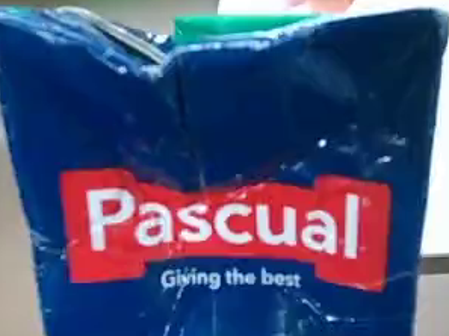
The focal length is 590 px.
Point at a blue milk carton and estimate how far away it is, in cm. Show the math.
Location: (236, 264)
Opposite edges: (41, 302), (414, 305)
Size in the image = sqrt((414 - 41)^2 + (305 - 302)^2) = 373 px
Actual size ≈ 5.4 cm
Distance = focal length * actual size / size in the image = 590 * 5.4 / 373 = 8.5 cm
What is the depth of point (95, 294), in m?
0.084
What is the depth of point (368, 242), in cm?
8.1
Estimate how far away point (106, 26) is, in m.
0.075
